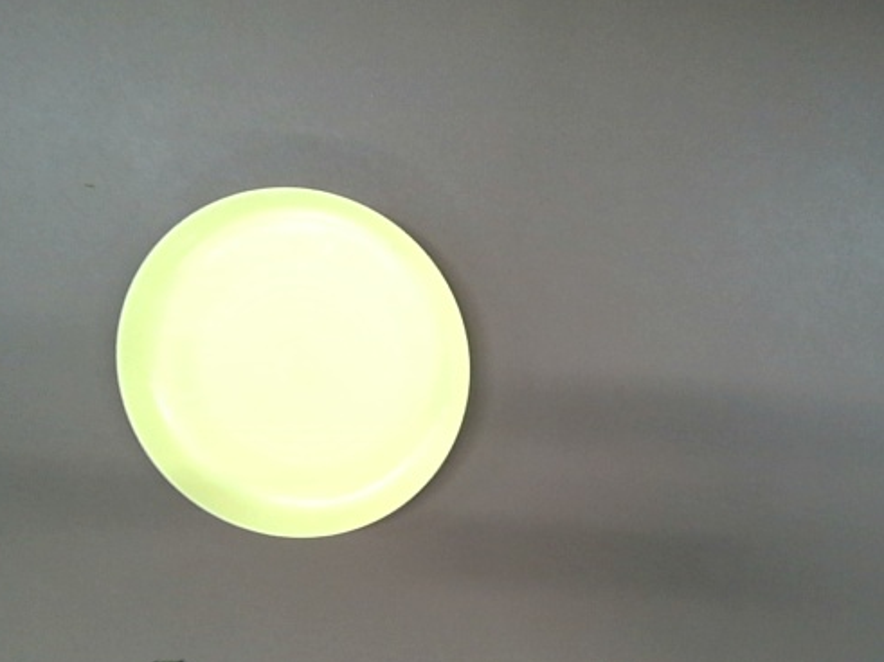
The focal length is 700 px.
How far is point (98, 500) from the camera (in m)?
0.393
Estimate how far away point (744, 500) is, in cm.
39.4
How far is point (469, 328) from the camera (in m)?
0.374
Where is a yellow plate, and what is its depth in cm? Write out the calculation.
Location: (294, 348)
Edge pixels: (117, 362), (469, 362)
Size in pixels = 469 - 117 = 352 px
Actual size ≈ 18.4 cm
Depth = focal length · actual size / size in pixels = 700 · 18.4 / 352 = 36.6 cm
